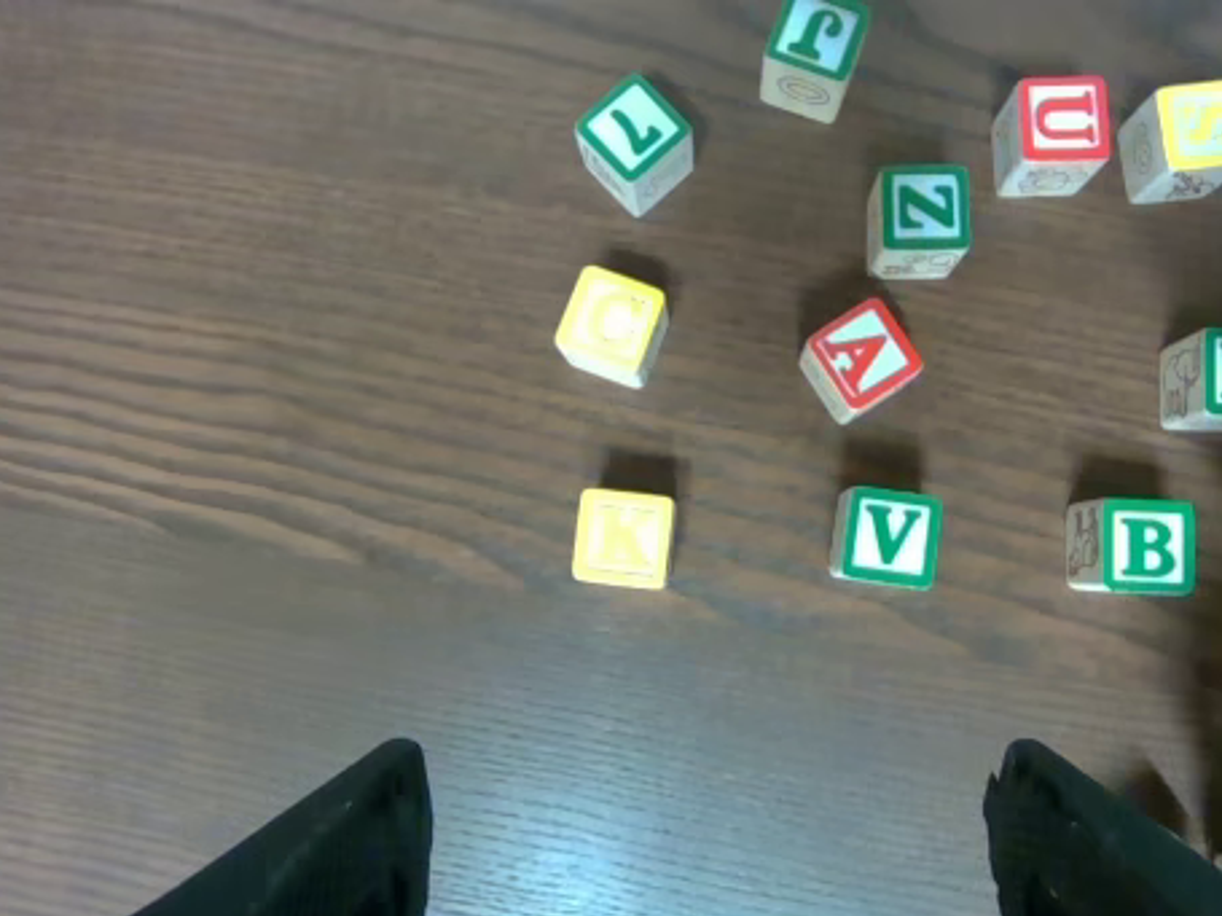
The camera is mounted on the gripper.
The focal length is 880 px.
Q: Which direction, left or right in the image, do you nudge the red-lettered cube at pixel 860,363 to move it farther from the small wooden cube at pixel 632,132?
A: Right
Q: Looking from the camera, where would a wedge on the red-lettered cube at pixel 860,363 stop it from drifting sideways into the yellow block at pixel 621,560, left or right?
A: Left
